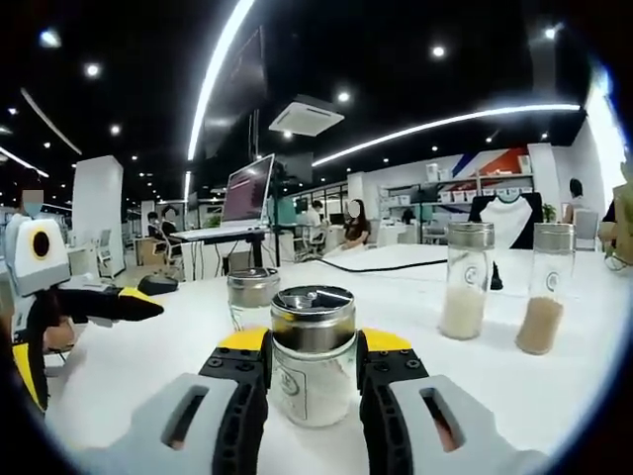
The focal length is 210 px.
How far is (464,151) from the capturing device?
12.449ft

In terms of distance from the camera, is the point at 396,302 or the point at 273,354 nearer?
the point at 273,354

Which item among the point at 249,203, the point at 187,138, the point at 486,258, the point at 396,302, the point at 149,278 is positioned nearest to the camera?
the point at 486,258

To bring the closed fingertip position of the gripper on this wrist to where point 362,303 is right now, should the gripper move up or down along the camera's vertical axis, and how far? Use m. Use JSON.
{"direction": "down", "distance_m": 0.046}

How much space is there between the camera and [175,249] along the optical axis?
2.910m

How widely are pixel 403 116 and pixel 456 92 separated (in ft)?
3.996

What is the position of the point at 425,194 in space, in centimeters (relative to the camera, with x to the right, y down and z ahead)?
(190.8, -74.0, 318.4)

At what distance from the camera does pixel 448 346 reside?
0.155 m

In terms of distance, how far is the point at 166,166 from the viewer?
430.0 cm

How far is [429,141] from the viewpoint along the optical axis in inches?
161.08

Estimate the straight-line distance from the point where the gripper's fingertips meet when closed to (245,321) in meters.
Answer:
0.064

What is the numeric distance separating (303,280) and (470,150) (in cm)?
540.7

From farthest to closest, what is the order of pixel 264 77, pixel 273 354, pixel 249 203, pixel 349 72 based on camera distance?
1. pixel 349 72
2. pixel 249 203
3. pixel 264 77
4. pixel 273 354

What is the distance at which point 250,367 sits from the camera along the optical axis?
2.57 inches

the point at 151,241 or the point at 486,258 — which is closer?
the point at 486,258

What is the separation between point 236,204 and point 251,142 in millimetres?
261

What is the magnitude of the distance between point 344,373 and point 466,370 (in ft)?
0.400

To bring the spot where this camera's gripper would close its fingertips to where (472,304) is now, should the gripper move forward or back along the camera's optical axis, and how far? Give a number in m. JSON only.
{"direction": "forward", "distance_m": 0.028}

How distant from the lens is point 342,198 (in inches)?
220.19

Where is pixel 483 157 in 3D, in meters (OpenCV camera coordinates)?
(3.902, -1.847, 3.400)

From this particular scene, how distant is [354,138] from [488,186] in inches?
126.37

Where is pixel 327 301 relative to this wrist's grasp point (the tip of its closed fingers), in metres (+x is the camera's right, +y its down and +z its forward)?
(-0.004, -0.021, -0.019)

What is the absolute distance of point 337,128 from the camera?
3.795m

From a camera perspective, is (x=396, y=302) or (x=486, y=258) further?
(x=396, y=302)

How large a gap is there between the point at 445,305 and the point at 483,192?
480.9cm

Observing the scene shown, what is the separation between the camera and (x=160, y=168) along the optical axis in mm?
4294

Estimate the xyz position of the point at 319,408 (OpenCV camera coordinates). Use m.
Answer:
(0.003, 0.094, 0.087)
